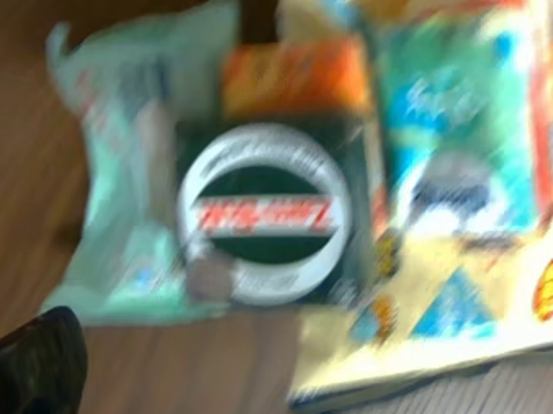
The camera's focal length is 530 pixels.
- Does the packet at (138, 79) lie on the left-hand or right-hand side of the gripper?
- From what I can see, left.
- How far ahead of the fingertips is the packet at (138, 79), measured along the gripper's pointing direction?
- Still 11 centimeters.
